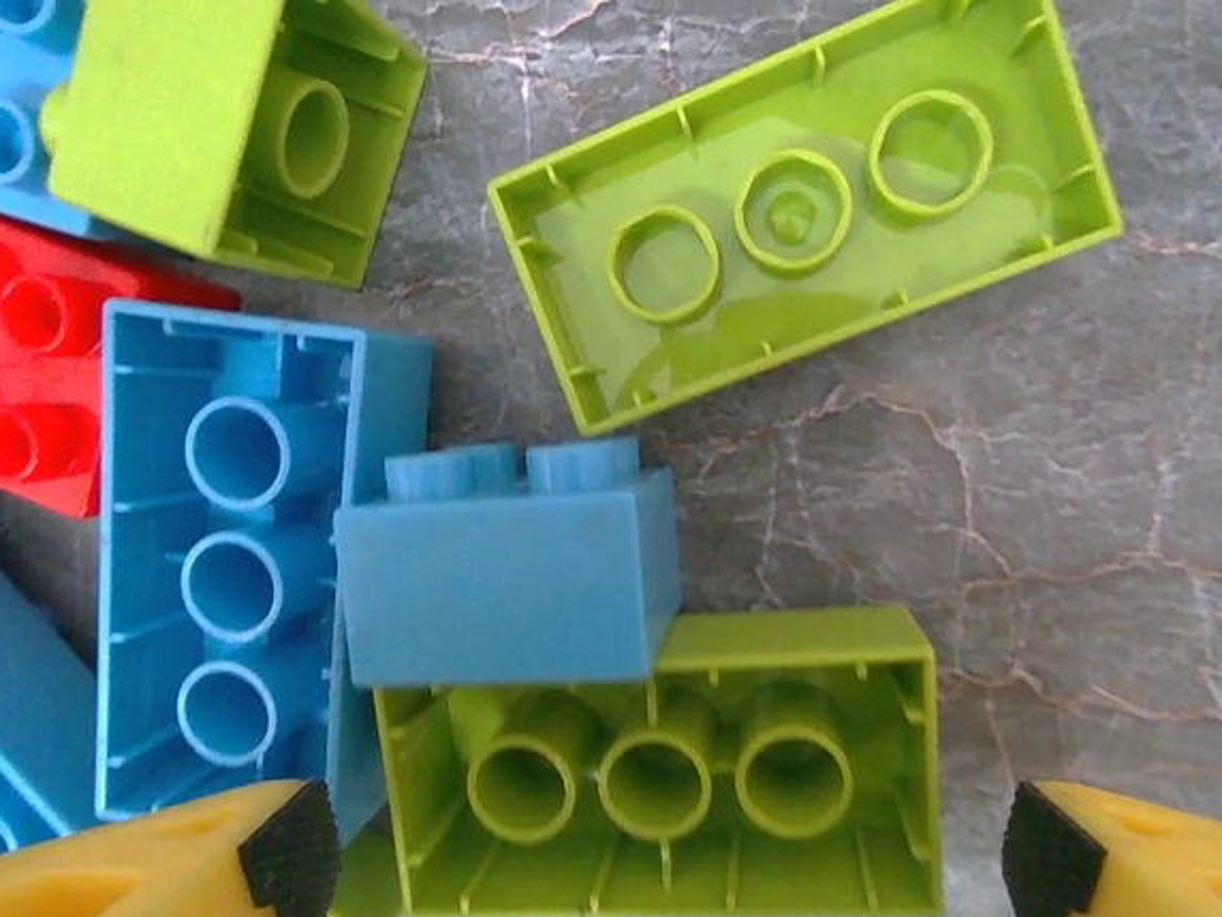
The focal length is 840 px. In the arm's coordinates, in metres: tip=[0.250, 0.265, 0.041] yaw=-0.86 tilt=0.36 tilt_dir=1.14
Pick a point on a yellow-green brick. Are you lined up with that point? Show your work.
Yellow-green brick: at (659, 791)
Going straight down, the gripper lands at: (675, 802)
Gap right in the image ~ -0.003 m
Gap up in the image ~ 0.000 m
Image right, in the arm's axes = (cos(yaw), sin(yaw)) = (cos(-0.86), sin(-0.86)) = (0.652, -0.758)
Image up, in the arm's axes = (-sin(yaw), cos(yaw)) = (0.758, 0.652)
Move = gap right * image right + gap up * image up = -0.003 * (0.652, -0.758) + 0.000 * (0.758, 0.652) = (-0.002, 0.002) m
New position = tip + move = (0.250, 0.265) + (-0.002, 0.002) = (0.248, 0.267) m
Distance to move = sqrt((-0.002)**2 + 0.002**2) = 0.003 m
Lined up (within 0.02 m)? 0.003 < 0.02, so yes
